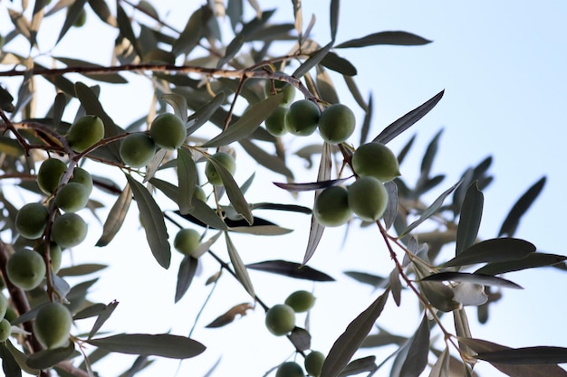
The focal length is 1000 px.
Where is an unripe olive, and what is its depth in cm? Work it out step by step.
Position in the image: (375, 162)
Edge pixels: (353, 154), (398, 171)
Size in the image = √((398 - 353)² + (171 - 154)²) = 48 px
Real size ≈ 2.1 cm
Distance = focal length · real size / size in the image = 1000 · 2.1 / 48 = 43.8 cm
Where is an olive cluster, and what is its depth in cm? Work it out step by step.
Position in the image: (361, 189)
Edge pixels: (325, 225), (392, 152)
Size in the image = √((392 - 325)² + (225 - 152)²) = 99 px
Real size ≈ 4.2 cm
Distance = focal length · real size / size in the image = 1000 · 4.2 / 99 = 42.4 cm
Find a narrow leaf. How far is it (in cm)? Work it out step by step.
Position in the image: (314, 222)
Edge pixels: (305, 263), (328, 144)
Size in the image = √((328 - 305)² + (263 - 144)²) = 121 px
Real size ≈ 5.8 cm
Distance = focal length · real size / size in the image = 1000 · 5.8 / 121 = 47.9 cm
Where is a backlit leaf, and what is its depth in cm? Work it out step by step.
Position in the image: (150, 344)
Edge pixels: (86, 341), (204, 348)
Size in the image = √((204 - 86)² + (348 - 341)²) = 118 px
Real size ≈ 5.2 cm
Distance = focal length · real size / size in the image = 1000 · 5.2 / 118 = 44.1 cm
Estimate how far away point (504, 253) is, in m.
0.443
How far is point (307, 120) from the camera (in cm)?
46.5
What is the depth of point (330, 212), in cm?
42.6
